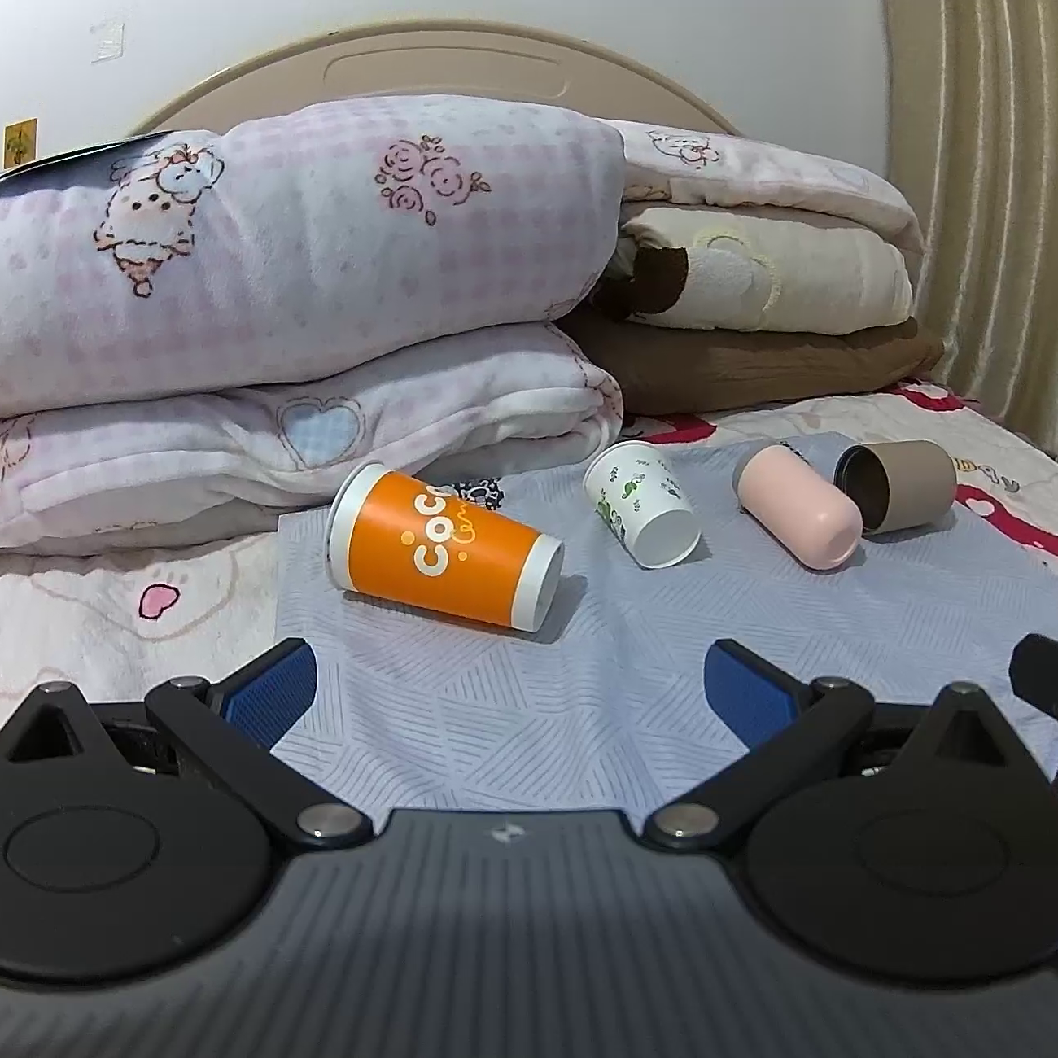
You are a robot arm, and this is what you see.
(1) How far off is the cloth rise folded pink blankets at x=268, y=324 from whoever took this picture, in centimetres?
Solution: approx. 41.3 cm
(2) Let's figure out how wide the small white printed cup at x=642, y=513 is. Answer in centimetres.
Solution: approx. 5.8 cm
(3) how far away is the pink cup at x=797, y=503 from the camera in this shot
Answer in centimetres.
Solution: approx. 41.8 cm
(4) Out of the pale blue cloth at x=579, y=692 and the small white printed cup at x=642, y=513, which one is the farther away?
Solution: the small white printed cup
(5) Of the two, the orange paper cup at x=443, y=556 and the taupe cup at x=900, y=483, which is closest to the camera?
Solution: the orange paper cup
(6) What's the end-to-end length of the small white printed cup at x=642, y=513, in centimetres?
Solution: approx. 10.1 cm
